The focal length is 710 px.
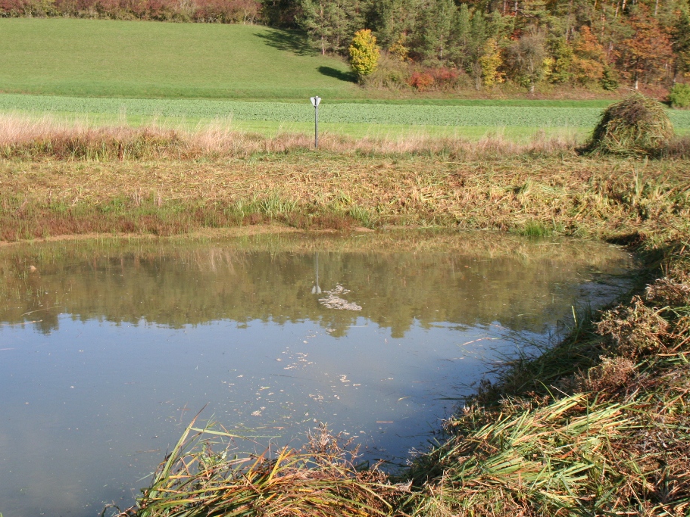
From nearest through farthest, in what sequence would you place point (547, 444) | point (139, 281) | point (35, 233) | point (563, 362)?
point (547, 444)
point (563, 362)
point (139, 281)
point (35, 233)

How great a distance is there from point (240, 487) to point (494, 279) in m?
6.54

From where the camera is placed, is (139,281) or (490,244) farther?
(490,244)

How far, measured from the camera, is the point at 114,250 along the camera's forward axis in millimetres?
11197

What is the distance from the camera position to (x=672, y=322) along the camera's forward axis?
18.7 ft

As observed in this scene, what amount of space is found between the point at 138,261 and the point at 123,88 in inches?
1746

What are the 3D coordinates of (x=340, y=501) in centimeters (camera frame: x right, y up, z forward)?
(-2, -131, 384)

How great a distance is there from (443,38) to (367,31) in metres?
6.43

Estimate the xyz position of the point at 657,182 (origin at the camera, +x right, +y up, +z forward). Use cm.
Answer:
(593, 145, 1351)

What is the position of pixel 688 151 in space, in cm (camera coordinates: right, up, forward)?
(786, 244, 1627)

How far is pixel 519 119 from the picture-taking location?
3725 centimetres

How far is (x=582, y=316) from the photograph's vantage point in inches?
298

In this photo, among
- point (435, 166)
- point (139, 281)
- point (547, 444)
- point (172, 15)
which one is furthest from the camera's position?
point (172, 15)

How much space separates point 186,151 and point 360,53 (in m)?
42.7

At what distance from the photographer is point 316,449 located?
14.0 feet

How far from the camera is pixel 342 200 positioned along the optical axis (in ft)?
45.7

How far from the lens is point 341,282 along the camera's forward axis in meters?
9.52

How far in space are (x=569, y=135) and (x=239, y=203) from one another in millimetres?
10328

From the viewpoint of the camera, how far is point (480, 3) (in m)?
63.3

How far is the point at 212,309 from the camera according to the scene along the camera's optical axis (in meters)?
8.28

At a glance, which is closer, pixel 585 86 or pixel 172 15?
pixel 585 86

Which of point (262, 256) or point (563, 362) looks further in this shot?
point (262, 256)

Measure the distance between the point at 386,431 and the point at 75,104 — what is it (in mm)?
38408
